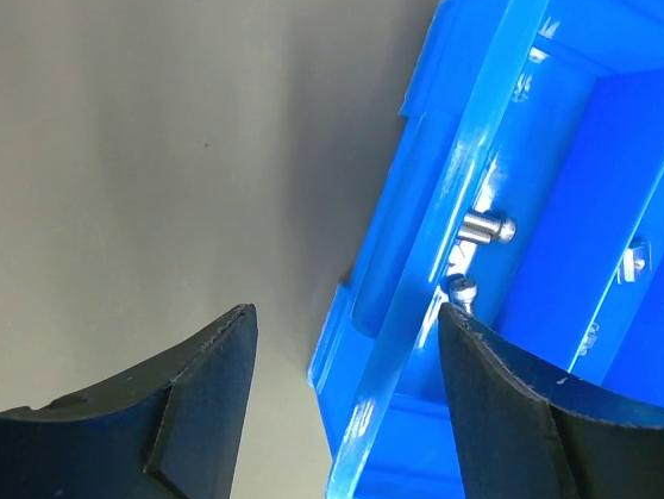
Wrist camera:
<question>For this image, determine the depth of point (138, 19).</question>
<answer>about 178 millimeters</answer>
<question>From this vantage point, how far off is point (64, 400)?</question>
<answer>about 77 millimeters</answer>
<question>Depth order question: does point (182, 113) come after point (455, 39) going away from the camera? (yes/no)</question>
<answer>yes</answer>
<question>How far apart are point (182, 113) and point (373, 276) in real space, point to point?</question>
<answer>about 104 millimeters</answer>
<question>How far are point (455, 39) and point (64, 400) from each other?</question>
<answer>about 150 millimeters</answer>
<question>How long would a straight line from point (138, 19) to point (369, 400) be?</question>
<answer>about 163 millimeters</answer>
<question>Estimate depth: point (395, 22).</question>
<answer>about 195 millimeters</answer>
